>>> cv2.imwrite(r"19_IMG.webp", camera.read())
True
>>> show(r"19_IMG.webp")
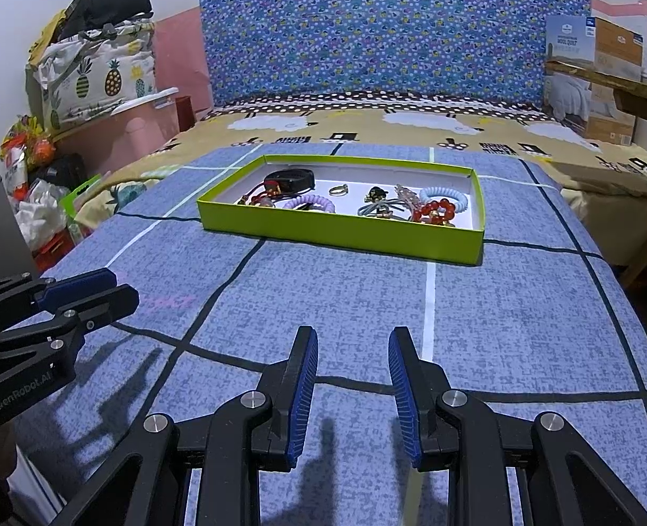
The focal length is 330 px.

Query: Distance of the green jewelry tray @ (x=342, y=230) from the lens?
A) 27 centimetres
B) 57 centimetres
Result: A
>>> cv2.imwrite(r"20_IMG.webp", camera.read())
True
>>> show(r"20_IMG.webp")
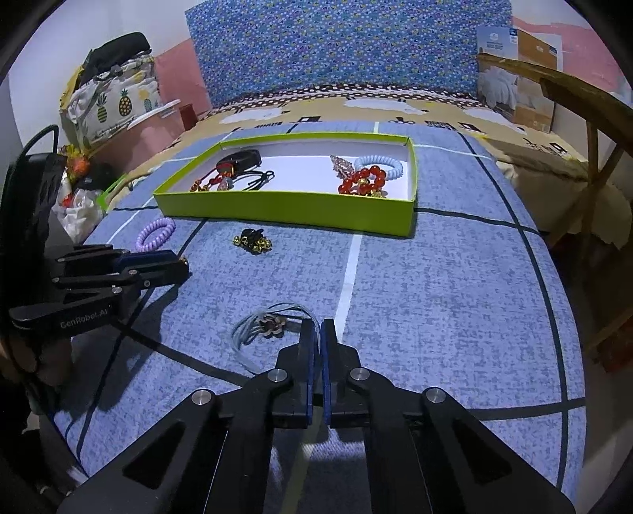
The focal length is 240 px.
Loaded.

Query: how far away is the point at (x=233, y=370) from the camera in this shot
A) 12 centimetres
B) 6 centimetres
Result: A
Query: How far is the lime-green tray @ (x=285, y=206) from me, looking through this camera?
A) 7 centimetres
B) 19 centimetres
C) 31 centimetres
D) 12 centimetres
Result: B
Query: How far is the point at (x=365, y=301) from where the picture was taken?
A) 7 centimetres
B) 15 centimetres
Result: B
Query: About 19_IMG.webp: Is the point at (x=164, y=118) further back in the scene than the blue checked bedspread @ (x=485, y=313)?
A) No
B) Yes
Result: B
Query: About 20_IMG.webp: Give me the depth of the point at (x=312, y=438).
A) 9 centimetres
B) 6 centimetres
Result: A
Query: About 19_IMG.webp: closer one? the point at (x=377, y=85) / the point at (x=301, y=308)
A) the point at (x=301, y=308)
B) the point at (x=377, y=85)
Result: A
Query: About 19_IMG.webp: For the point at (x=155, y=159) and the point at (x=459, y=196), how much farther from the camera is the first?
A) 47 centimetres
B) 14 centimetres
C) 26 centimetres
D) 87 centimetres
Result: A
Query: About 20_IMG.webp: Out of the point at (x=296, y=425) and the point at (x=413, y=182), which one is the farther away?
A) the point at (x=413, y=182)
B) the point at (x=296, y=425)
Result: A
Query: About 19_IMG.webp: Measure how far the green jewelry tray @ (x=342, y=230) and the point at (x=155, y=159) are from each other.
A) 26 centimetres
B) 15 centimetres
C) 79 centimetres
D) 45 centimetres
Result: C
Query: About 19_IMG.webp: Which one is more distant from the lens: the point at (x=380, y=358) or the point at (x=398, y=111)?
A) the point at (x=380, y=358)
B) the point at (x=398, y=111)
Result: B
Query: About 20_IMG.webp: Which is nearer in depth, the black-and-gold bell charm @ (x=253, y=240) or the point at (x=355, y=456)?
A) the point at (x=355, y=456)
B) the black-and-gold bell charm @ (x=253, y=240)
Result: A
